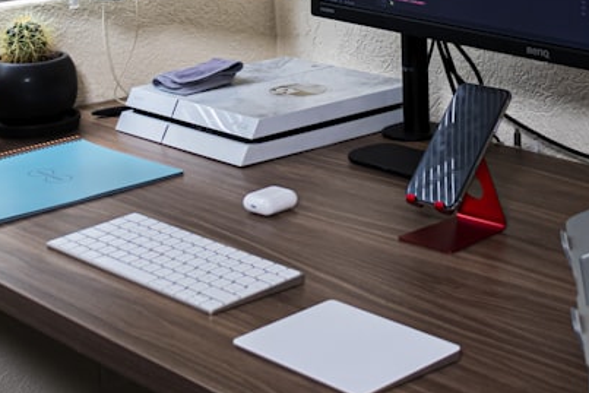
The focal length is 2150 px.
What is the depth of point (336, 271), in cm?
172.5
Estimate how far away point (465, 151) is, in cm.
181.4
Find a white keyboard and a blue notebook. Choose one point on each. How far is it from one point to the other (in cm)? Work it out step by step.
White keyboard: pixel (177, 262), depth ≈ 173.9 cm
Blue notebook: pixel (29, 181), depth ≈ 198.1 cm
Gap across the image ≈ 15.4 cm
Depth gap = 198.1 - 173.9 = 24.2 cm
Total distance = sqrt(gap across the image^2 + depth gap^2) = sqrt(15.4^2 + 24.2^2) = 28.7 cm
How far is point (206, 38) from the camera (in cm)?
239.8
